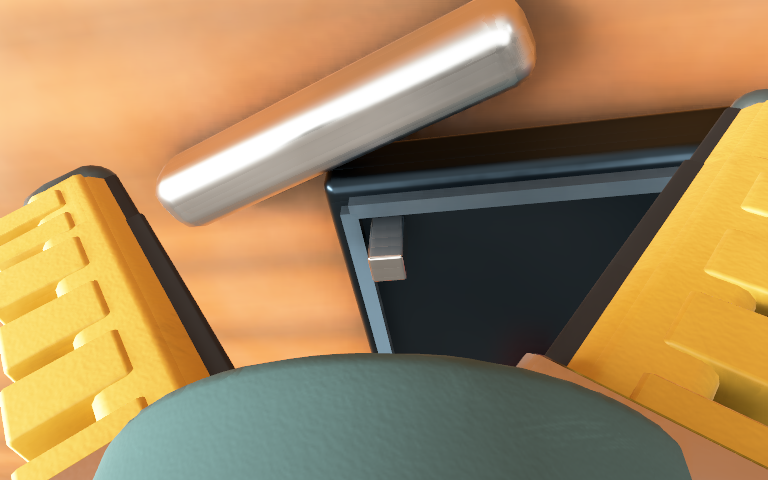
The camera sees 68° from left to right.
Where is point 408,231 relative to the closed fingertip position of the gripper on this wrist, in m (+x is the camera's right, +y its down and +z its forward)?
(0.003, 0.007, 0.058)

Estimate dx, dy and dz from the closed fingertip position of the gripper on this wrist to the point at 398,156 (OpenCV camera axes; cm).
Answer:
(-0.1, -1.5, 5.2)

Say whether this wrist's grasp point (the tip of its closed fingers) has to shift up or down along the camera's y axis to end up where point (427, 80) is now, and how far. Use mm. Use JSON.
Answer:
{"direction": "up", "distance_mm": 30}

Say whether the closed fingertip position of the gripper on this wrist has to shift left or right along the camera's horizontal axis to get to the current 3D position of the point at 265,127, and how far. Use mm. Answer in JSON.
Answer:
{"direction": "left", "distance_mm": 38}

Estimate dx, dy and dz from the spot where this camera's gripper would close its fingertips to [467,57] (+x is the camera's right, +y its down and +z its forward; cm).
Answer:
(1.5, -3.4, 1.9)

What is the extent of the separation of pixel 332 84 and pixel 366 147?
0.74 inches

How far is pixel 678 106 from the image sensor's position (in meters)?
0.167

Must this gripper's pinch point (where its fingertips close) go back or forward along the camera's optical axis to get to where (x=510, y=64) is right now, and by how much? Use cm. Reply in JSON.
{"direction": "forward", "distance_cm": 2.0}

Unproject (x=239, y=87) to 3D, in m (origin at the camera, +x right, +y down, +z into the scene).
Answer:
(-0.043, -0.045, 0.170)

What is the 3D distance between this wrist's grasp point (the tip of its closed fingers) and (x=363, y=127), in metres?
0.040

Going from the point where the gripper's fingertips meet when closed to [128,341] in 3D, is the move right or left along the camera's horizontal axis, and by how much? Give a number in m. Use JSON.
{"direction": "left", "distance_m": 0.039}

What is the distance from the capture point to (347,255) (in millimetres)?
185

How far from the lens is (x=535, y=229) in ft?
0.567

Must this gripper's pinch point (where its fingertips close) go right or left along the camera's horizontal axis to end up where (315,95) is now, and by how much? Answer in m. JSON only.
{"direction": "left", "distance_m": 0.023}

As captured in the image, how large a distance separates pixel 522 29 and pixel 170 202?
4.37 inches

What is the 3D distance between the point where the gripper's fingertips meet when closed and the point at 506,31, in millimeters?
48

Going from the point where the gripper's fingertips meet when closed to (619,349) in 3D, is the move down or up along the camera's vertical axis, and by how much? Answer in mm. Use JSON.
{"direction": "down", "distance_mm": 22}

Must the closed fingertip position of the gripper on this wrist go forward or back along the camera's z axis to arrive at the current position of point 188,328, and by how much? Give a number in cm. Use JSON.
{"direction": "back", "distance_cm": 3.8}

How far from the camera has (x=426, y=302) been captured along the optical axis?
7.80 inches
